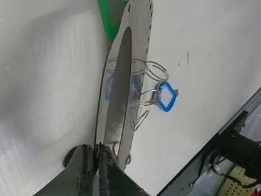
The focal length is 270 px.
Along the camera's viewing axis, the green tag at (106, 0) is 7 inches out.
Checking the spot at pixel (105, 104) against the spot at pixel (151, 141), the one with less depth is the spot at pixel (105, 104).
From where the picture was taken, the spot at pixel (73, 190) is about 3 inches away.
The estimated distance from the spot at pixel (105, 148) to the green tag at (106, 0) is 3 inches.
Of the spot at pixel (105, 148) and the spot at pixel (80, 165), the lower depth value goes to the spot at pixel (80, 165).
The depth of the spot at pixel (247, 80) exceeds that of the spot at pixel (144, 14) by 13 inches.
The Euclidean distance from the spot at pixel (105, 104) to the spot at pixel (73, 190) measures 5 inches.
The distance from the spot at pixel (144, 14) to the spot at pixel (151, 141) is 6 inches.
